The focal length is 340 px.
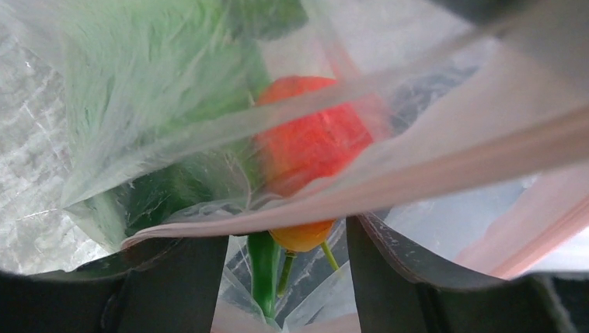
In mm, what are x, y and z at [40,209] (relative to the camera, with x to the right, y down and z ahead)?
(-167, 29, 222)

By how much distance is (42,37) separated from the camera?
22.0 cm

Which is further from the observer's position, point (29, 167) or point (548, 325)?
point (29, 167)

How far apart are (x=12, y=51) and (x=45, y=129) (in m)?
0.051

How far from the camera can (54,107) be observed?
0.226m

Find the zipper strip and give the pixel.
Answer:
[454,168]

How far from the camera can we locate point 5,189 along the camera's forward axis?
21.1 centimetres

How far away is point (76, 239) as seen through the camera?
0.769 ft

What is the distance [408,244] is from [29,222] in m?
0.239

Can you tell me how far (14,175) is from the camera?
214 millimetres

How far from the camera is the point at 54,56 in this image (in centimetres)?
22.5

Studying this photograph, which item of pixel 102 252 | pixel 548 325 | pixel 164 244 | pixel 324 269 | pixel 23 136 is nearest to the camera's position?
pixel 548 325

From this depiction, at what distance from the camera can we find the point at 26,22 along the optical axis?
216mm

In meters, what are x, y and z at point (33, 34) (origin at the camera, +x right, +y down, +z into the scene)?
(-0.169, -0.086, 0.219)

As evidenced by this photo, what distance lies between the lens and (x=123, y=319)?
6.0 cm

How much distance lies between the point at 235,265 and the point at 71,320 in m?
0.269

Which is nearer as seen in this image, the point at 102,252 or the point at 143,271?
the point at 143,271

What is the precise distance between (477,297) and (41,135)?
0.264m
